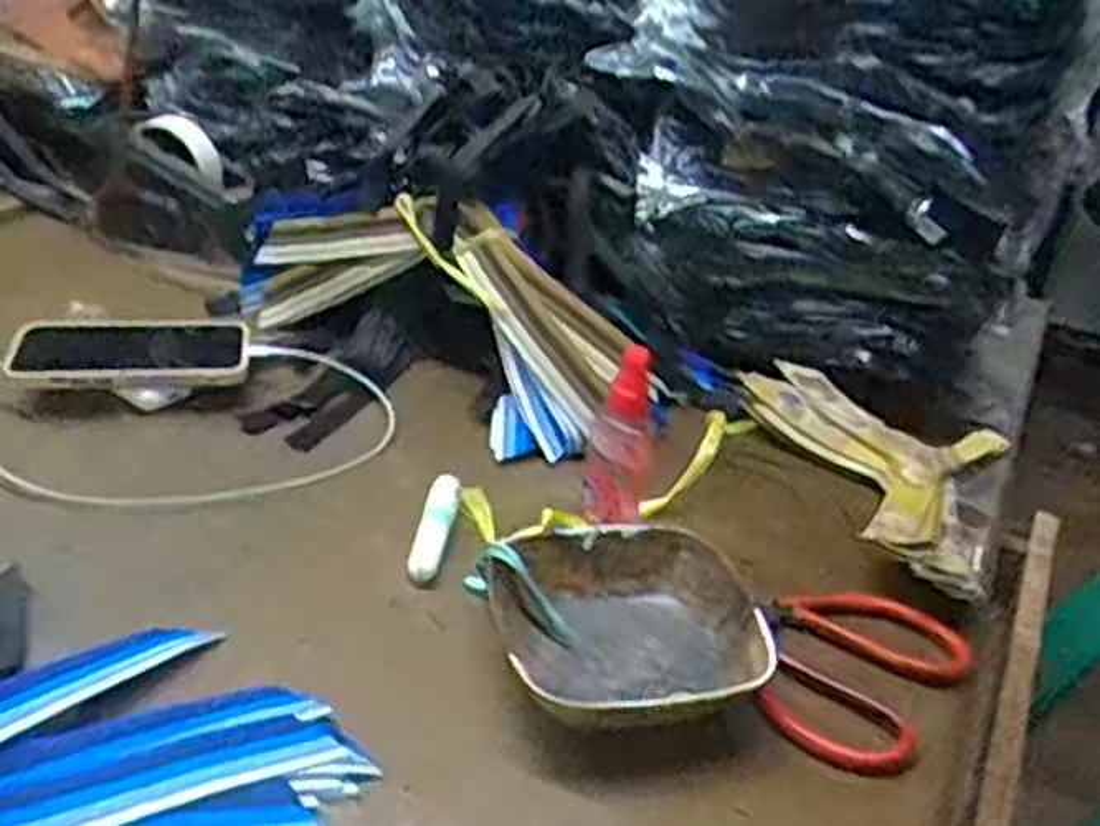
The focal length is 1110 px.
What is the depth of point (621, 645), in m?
0.54
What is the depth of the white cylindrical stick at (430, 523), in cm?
63.9
